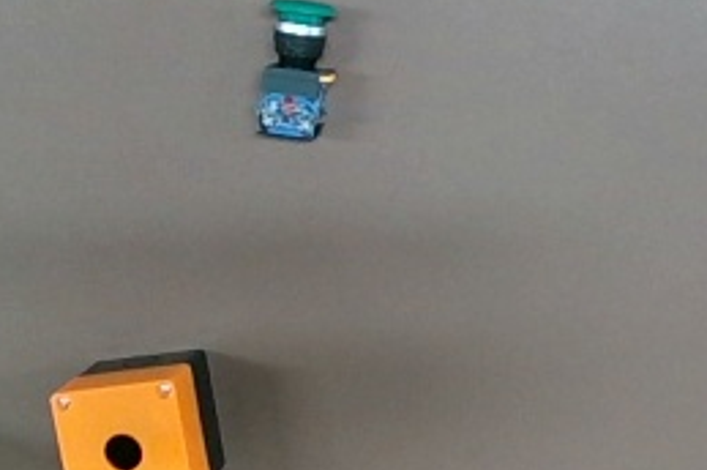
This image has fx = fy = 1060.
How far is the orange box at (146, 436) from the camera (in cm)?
59.0
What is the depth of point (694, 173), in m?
0.627
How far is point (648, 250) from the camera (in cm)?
63.4
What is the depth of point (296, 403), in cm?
65.1
